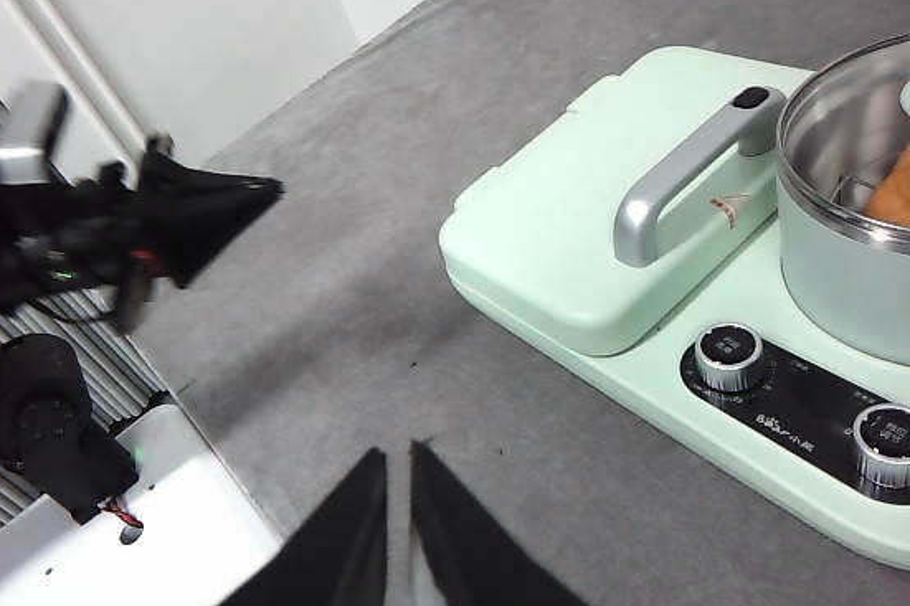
is the lid at <526, 238> over 0.16 metres wide
True or false?
True.
Can you tell how far the lid at <526, 238> is from the camera? A rough figure will do.
It's 0.49 metres away.
